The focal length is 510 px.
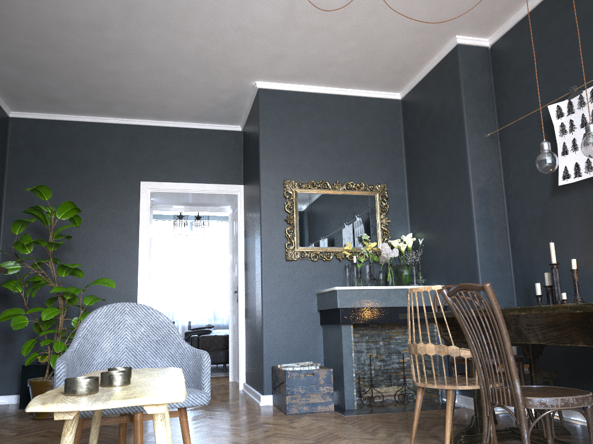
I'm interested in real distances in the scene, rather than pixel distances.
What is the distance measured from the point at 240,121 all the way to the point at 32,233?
253 cm

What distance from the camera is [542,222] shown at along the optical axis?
3698 mm

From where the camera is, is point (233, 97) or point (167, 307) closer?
point (233, 97)

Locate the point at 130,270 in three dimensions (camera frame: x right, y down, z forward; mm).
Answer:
(-1773, 429, 5486)

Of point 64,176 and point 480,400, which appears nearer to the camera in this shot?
point 480,400

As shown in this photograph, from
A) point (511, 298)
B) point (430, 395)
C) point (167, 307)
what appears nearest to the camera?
point (511, 298)

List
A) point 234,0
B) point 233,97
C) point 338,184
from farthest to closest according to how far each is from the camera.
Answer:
1. point 233,97
2. point 338,184
3. point 234,0

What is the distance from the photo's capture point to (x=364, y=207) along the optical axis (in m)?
4.99

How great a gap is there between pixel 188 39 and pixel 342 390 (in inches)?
123

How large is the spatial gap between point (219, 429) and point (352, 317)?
4.49ft

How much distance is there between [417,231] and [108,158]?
3400 millimetres

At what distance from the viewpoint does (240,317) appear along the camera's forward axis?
565cm

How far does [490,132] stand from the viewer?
4.20 m

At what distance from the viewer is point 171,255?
10.0 metres

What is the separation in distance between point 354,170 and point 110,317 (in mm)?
3169

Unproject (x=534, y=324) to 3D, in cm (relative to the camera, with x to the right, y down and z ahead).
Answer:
(107, 43, 231)

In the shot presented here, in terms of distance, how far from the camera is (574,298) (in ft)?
9.85

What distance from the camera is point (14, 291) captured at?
4184 millimetres

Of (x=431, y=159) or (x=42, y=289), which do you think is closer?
(x=431, y=159)

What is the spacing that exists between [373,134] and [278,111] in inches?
39.3

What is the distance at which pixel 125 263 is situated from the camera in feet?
18.0

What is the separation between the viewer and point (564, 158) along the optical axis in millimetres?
3370

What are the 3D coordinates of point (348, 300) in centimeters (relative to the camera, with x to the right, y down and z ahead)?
(43, 58, 417)
